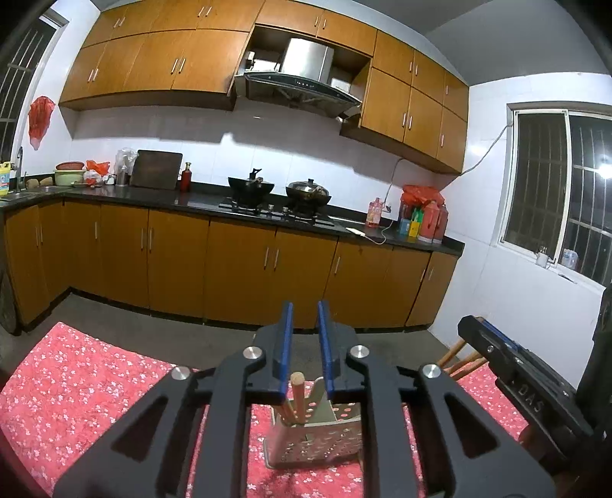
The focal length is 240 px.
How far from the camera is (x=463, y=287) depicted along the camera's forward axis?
164.3cm

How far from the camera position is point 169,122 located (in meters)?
1.45

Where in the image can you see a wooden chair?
[462, 362]

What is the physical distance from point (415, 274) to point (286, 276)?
976mm

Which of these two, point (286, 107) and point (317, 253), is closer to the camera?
point (317, 253)

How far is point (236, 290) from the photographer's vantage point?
4.514 feet

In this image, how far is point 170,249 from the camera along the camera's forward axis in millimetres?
1206

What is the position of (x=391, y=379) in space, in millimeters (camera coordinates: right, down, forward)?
(27, 41, 63)

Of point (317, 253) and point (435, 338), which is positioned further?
point (435, 338)

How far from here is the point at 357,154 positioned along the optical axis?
1.87 meters

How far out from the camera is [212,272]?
130.6 centimetres

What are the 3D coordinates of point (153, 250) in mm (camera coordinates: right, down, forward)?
(-893, 5, 1180)

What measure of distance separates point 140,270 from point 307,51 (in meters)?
1.87

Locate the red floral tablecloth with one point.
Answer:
(77, 383)

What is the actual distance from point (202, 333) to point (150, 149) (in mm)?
1472

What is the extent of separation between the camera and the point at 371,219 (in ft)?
6.42

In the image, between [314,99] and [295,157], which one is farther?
[295,157]

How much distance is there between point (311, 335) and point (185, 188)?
1.44 meters

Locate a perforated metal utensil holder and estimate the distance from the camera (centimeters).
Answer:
[317,440], 19.4 centimeters

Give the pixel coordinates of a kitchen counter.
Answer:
[207,203]

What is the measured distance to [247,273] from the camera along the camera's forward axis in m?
1.36
